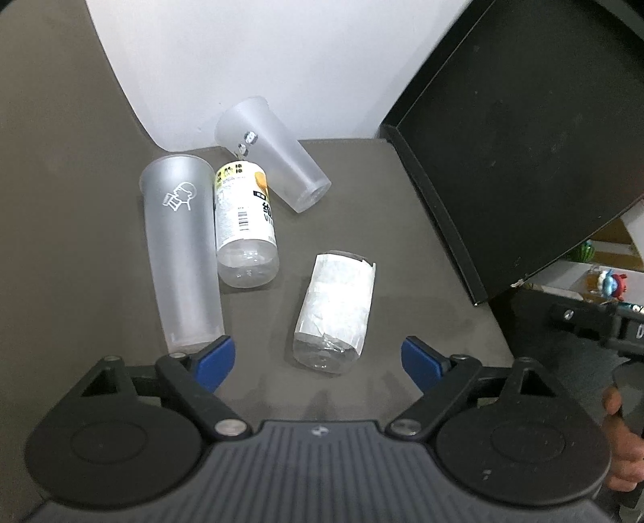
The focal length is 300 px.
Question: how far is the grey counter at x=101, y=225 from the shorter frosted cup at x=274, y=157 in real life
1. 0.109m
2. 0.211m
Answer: 2.

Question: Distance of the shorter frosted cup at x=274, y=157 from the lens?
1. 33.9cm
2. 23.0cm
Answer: 1.

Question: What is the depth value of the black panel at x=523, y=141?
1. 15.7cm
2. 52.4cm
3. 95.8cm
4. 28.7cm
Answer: 4.

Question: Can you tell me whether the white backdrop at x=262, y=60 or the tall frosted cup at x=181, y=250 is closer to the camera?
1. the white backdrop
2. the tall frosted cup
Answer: 2.

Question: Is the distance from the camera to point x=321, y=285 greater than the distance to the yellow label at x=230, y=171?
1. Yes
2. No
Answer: 2.

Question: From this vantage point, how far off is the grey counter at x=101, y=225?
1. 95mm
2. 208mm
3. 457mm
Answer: 2.

